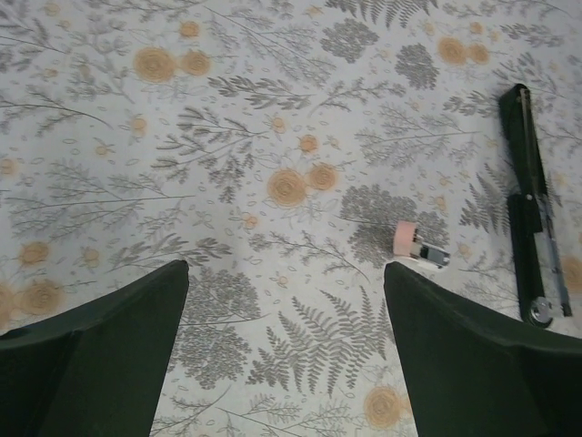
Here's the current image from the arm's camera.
Tell me: the spot at pixel 336,22 or the spot at pixel 158,339, which is nearer the camera? the spot at pixel 158,339
How distant is the spot at pixel 400,379 from the spot at pixel 226,315? 18.7 cm
Hey, which is nearer the camera, the spot at pixel 480,201 or the spot at pixel 442,336? the spot at pixel 442,336
The spot at pixel 400,379 is how far from the camera? 35.6 cm
The spot at pixel 158,339 from the spot at pixel 336,22, distance? 41.6 cm
Could you work out the distance between the spot at pixel 115,238 and the spot at pixel 442,336? 30.3 cm
